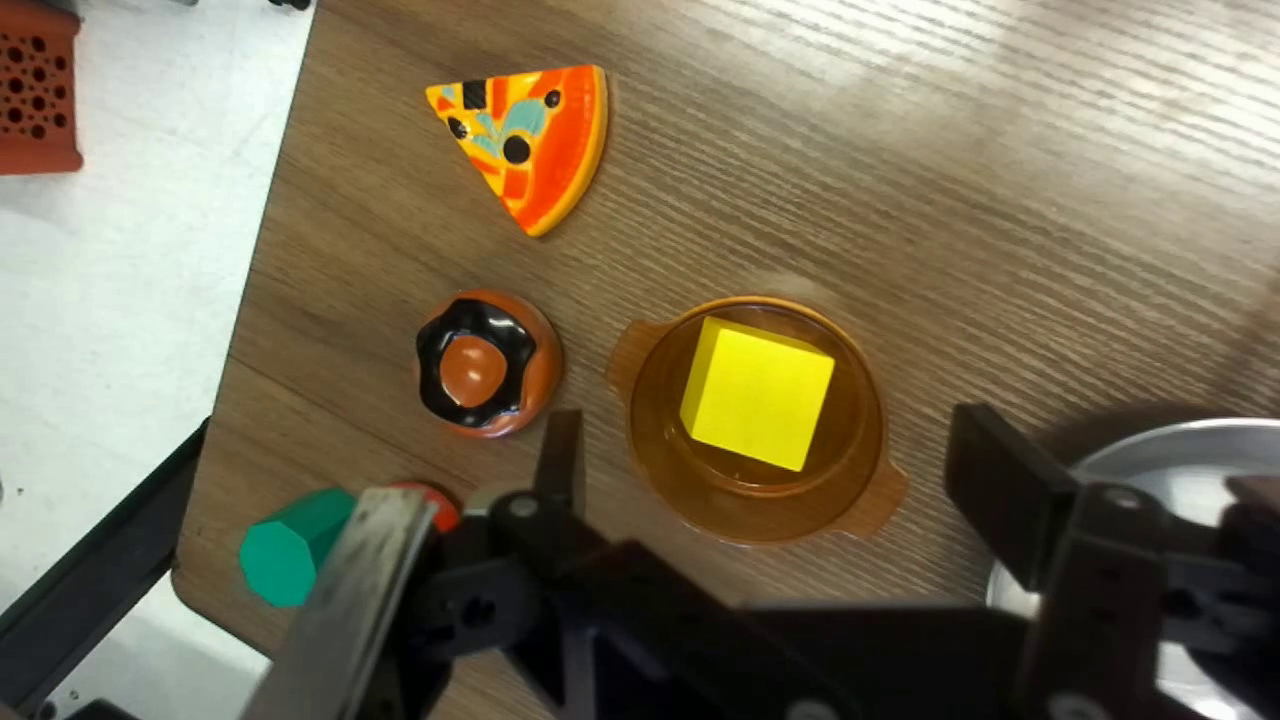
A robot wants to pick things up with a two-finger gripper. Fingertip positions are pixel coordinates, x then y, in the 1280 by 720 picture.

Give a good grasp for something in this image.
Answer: [[420, 122], [634, 138]]

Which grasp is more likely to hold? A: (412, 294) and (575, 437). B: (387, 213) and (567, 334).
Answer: A

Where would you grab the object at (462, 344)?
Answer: [[458, 269], [537, 446]]

